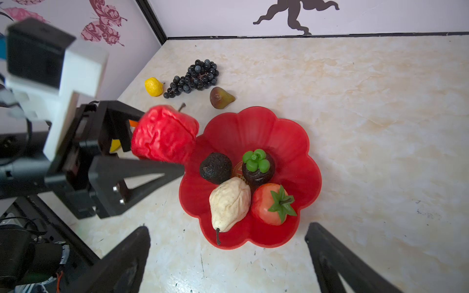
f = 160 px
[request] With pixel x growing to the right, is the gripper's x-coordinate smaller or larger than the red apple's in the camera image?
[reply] larger
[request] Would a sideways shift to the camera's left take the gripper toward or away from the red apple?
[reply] toward
